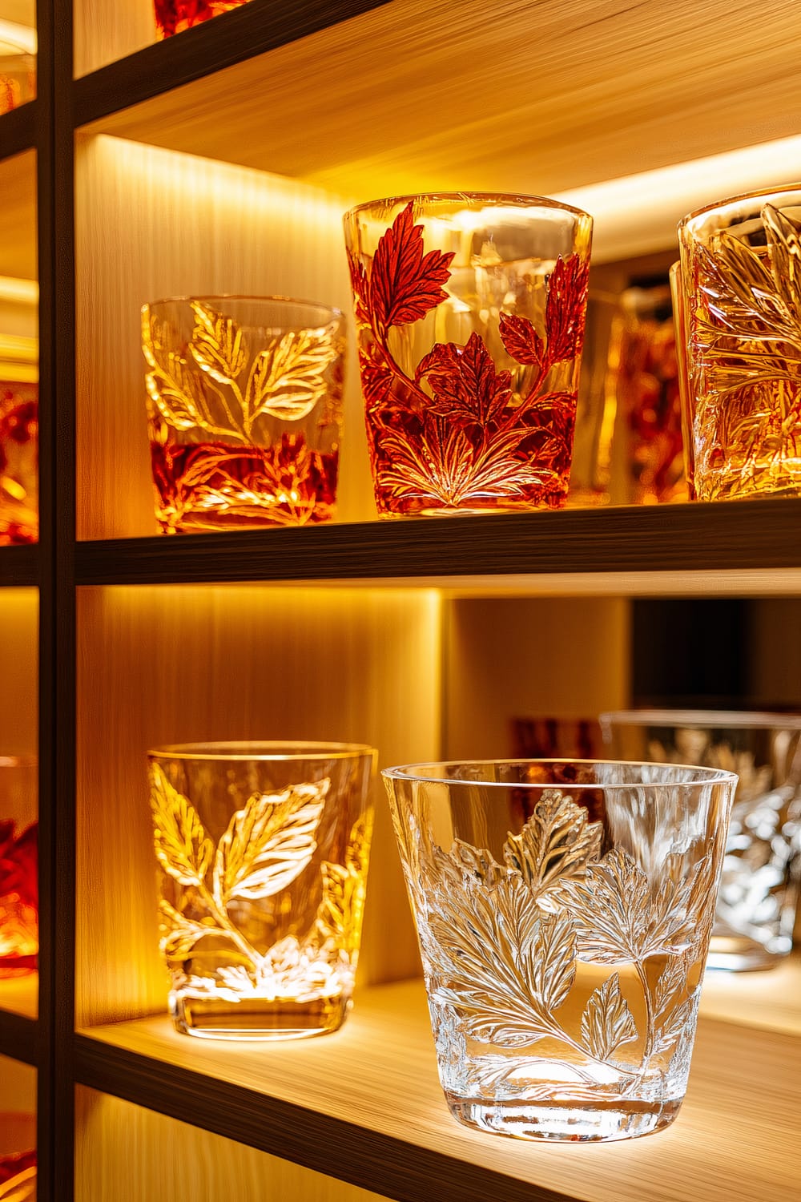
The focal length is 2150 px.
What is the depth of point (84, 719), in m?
0.763
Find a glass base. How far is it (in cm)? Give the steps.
Pixel: (565, 1118)
Edges: (450, 1111), (671, 1120)
Apparent size = √((671 - 450)² + (1120 - 1111)²) = 221 px
Real size ≈ 6.4 cm
Depth = focal length × real size / apparent size = 2150 × 6.4 / 221 = 62.3 cm
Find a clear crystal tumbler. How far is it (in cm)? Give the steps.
Pixel: (563, 937)
Edges: (549, 760), (574, 1139)
Apparent size = √((574 - 549)² + (1139 - 760)²) = 380 px
Real size ≈ 10.9 cm
Depth = focal length × real size / apparent size = 2150 × 10.9 / 380 = 61.7 cm
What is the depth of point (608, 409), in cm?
77.0
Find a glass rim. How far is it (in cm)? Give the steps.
Pixel: (570, 785)
Edges: (381, 771), (736, 776)
Apparent size = √((736 - 381)² + (776 - 771)²) = 355 px
Real size ≈ 10.6 cm
Depth = focal length × real size / apparent size = 2150 × 10.6 / 355 = 64.2 cm
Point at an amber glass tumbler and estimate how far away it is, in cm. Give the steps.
Pixel: (243, 410)
Edges: (240, 297), (245, 526)
Apparent size = √((245 - 240)² + (526 - 297)²) = 229 px
Real size ≈ 7.8 cm
Depth = focal length × real size / apparent size = 2150 × 7.8 / 229 = 73.2 cm
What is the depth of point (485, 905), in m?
0.621
